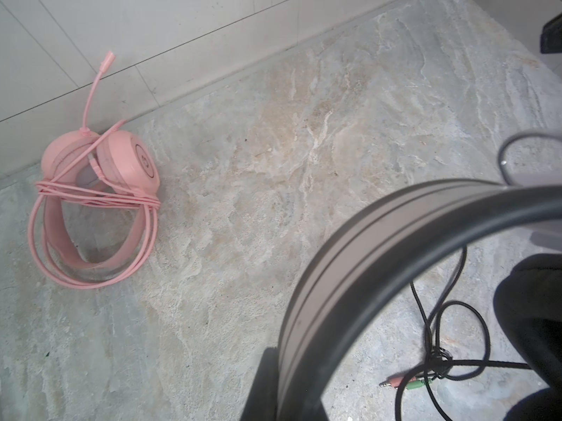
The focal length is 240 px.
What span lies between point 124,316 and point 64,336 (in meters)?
0.090

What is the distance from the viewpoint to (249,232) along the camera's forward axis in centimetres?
39.2

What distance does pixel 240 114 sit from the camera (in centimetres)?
47.2

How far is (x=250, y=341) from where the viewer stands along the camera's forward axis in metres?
0.337

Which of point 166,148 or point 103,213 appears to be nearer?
point 103,213

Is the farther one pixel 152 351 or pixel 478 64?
pixel 478 64

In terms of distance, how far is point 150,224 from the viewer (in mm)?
357

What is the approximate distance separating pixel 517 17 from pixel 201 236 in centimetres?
83.5

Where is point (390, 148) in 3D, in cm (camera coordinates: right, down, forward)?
(20.4, -10.5, 44.5)

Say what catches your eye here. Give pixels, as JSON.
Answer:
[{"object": "band", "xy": [336, 277]}]

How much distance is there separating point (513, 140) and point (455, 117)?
0.108 metres

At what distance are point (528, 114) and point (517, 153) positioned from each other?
0.094 meters

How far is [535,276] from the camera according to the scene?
98 millimetres

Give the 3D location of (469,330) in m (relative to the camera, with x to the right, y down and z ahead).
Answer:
(0.279, 0.167, 0.342)

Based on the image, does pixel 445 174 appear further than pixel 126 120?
No

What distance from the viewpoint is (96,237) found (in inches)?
15.36

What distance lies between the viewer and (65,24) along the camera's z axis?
33.9 cm

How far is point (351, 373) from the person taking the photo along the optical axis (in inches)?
12.73
